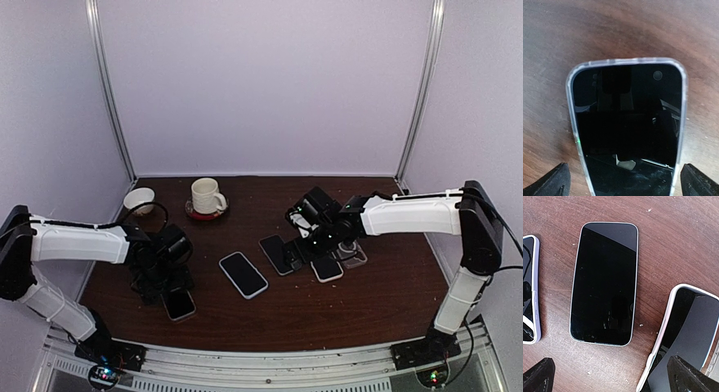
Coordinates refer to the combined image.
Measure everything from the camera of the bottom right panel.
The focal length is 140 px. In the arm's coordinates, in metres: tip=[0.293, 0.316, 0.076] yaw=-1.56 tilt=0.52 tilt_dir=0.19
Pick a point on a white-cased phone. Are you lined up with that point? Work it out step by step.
White-cased phone: at (684, 335)
Going straight down, the gripper lands at: (616, 346)
Offset right in the picture ~ 0.080 m
Offset up in the picture ~ 0.009 m
Picture right, in the arm's axes = (cos(yaw), sin(yaw)) = (cos(-1.56), sin(-1.56)) = (0.011, -1.000)
Picture up, in the arm's axes = (-sin(yaw), cos(yaw)) = (1.000, 0.011)
Move = offset right * picture right + offset up * picture up = 0.080 * (0.011, -1.000) + 0.009 * (1.000, 0.011) = (0.010, -0.080) m
Target = tip + move = (0.293, 0.316) + (0.010, -0.080) = (0.303, 0.236) m
Distance to move = sqrt(0.010**2 + (-0.080)**2) = 0.081 m
Lined up (within 0.02 m)? 0.081 >= 0.02, so no
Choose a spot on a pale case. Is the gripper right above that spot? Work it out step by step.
Pale case: at (535, 302)
Going straight down, the gripper lands at: (616, 346)
Offset right in the picture ~ -0.098 m
Offset up in the picture ~ 0.051 m
Picture right, in the arm's axes = (cos(yaw), sin(yaw)) = (cos(-1.56), sin(-1.56)) = (0.011, -1.000)
Picture up, in the arm's axes = (-sin(yaw), cos(yaw)) = (1.000, 0.011)
Move = offset right * picture right + offset up * picture up = -0.098 * (0.011, -1.000) + 0.051 * (1.000, 0.011) = (0.050, 0.099) m
Target = tip + move = (0.293, 0.316) + (0.050, 0.099) = (0.343, 0.415) m
Distance to move = sqrt(0.050**2 + 0.099**2) = 0.111 m
Lined up (within 0.02 m)? 0.111 >= 0.02, so no
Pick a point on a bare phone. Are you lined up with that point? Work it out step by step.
Bare phone: at (604, 283)
Going straight down, the gripper lands at: (616, 346)
Offset right in the picture ~ -0.011 m
Offset up in the picture ~ 0.070 m
Picture right, in the arm's axes = (cos(yaw), sin(yaw)) = (cos(-1.56), sin(-1.56)) = (0.011, -1.000)
Picture up, in the arm's axes = (-sin(yaw), cos(yaw)) = (1.000, 0.011)
Move = offset right * picture right + offset up * picture up = -0.011 * (0.011, -1.000) + 0.070 * (1.000, 0.011) = (0.070, 0.012) m
Target = tip + move = (0.293, 0.316) + (0.070, 0.012) = (0.363, 0.328) m
Distance to move = sqrt(0.070**2 + 0.012**2) = 0.071 m
Lined up (within 0.02 m)? 0.071 >= 0.02, so no
